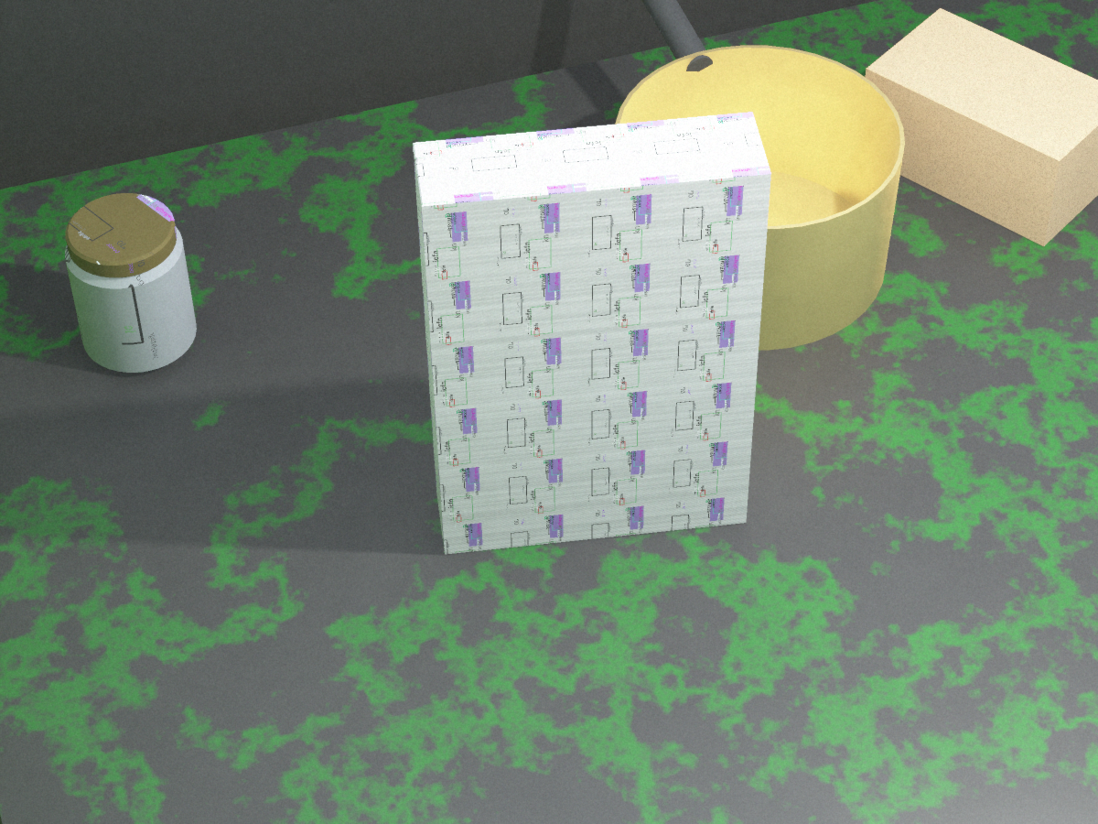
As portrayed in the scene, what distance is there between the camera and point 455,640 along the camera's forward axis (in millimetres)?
1476

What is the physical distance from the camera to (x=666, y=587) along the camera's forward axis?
1.504 m

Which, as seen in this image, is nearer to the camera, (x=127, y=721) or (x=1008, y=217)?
(x=127, y=721)

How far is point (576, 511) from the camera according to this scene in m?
1.511

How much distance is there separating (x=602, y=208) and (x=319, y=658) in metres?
0.346

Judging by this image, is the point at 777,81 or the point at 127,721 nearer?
the point at 127,721

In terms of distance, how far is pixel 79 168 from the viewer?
185.8 centimetres

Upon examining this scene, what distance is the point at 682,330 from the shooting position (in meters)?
1.408

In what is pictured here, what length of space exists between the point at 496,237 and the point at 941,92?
1.686ft

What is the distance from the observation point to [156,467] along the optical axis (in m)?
1.582

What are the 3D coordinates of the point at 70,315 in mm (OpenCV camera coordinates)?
(-340, -69, 1686)

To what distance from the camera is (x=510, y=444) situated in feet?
4.786

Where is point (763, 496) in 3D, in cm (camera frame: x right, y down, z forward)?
(14.1, 5.6, 155.7)

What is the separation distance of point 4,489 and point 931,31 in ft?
2.478

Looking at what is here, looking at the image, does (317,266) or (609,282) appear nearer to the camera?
(609,282)

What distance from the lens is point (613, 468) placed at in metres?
1.486

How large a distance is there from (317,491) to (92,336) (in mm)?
199

